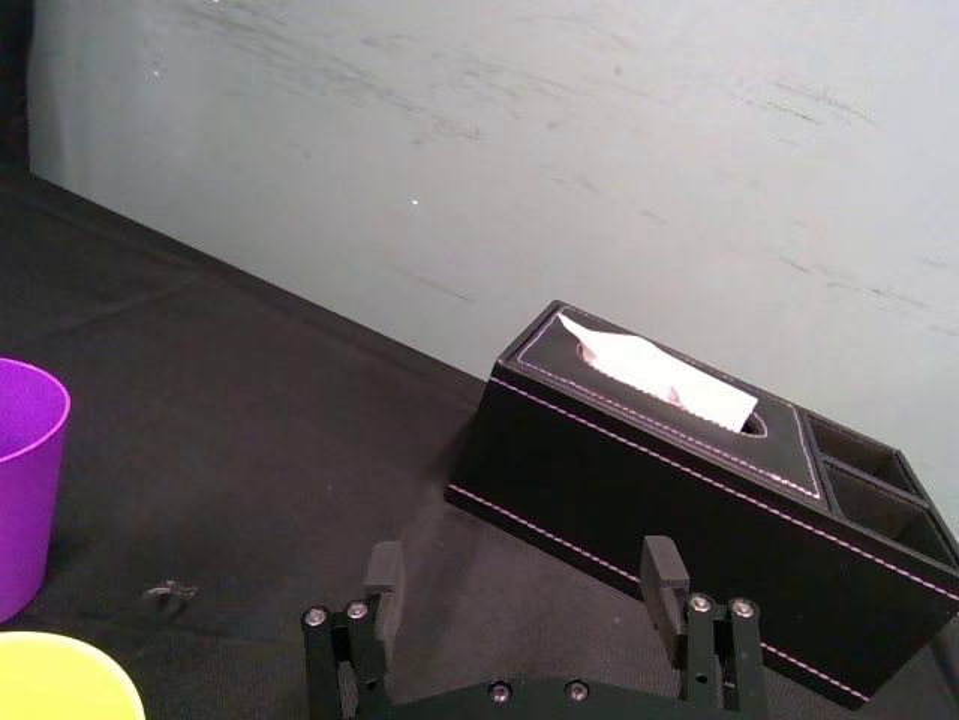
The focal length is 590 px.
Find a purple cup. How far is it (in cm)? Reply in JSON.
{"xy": [23, 479], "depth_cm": 18.0}
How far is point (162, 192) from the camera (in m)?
0.841
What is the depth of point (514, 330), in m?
0.734
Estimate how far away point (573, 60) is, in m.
0.607
